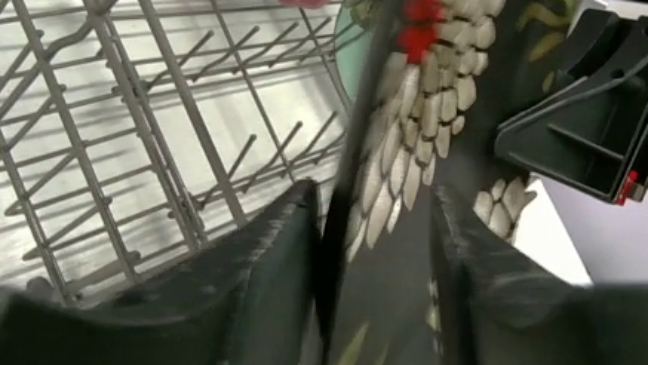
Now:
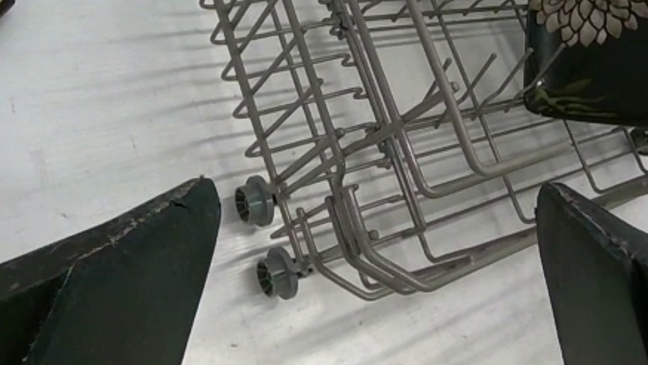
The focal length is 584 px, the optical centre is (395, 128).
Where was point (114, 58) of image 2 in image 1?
out of view
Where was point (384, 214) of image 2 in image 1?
hidden
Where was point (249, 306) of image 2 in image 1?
out of view
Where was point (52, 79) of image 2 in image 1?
out of view
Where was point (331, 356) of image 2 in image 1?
out of view
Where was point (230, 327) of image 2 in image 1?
out of view
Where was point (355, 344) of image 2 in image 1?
out of view
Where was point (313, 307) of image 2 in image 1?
out of view
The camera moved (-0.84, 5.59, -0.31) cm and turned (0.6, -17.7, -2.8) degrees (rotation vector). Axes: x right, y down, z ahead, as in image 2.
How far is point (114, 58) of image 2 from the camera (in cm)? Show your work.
In image 1: out of view, so can't triangulate
Depth by eye ~ 41.3 cm
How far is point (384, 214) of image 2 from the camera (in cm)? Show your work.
In image 1: hidden, so can't triangulate
Depth by eye ~ 47.7 cm
